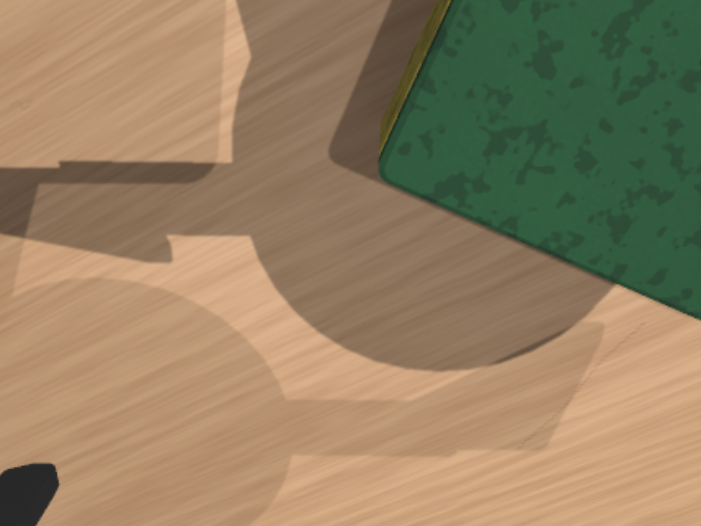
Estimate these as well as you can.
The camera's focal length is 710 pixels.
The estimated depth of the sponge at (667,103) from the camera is 0.103 meters.
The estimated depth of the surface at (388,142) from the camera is 0.109 meters.
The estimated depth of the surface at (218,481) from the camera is 0.178 meters.
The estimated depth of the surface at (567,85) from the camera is 0.103 meters.
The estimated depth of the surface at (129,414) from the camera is 0.171 meters.
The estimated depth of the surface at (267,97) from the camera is 0.138 meters.
